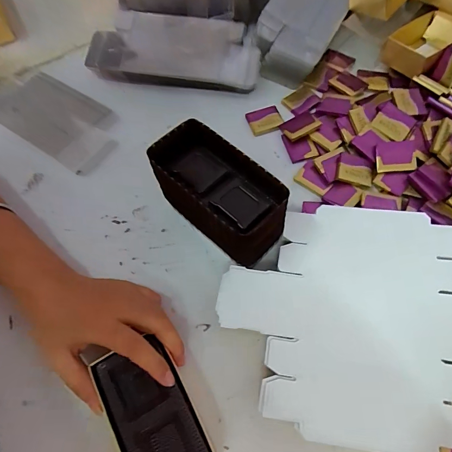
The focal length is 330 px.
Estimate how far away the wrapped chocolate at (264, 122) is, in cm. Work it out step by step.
Edge pixels: (249, 126), (280, 115)
Real span ≈ 4.0 cm
Apparent span = √((280 - 249)² + (126 - 115)²) = 33 px
Depth = focal length · real span / apparent span = 330 · 4.0 / 33 = 40.0 cm
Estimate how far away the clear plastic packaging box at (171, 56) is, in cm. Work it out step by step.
Edge pixels: (90, 43), (260, 59)
Real span ≈ 21.1 cm
Apparent span = √((260 - 90)² + (59 - 43)²) = 171 px
Depth = focal length · real span / apparent span = 330 · 21.1 / 171 = 40.7 cm
